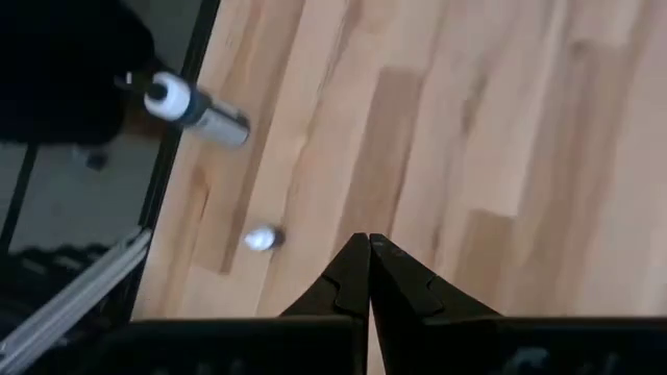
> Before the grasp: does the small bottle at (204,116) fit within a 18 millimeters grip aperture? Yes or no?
No
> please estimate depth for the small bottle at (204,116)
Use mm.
262 millimeters
